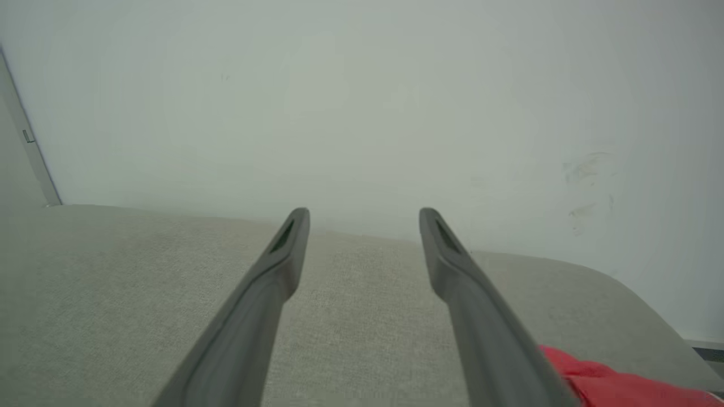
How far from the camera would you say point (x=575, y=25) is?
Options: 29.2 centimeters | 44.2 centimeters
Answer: 44.2 centimeters
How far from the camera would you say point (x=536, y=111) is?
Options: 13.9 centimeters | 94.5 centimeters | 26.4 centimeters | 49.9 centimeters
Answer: 49.9 centimeters
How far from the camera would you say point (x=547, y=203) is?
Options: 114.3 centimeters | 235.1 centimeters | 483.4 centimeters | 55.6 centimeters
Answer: 55.6 centimeters
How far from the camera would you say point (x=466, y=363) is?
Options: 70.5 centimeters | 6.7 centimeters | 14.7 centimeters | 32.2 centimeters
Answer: 6.7 centimeters
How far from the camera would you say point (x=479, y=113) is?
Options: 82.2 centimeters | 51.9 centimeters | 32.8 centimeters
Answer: 51.9 centimeters
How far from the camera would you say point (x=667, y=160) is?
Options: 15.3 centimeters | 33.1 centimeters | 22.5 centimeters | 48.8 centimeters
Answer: 48.8 centimeters
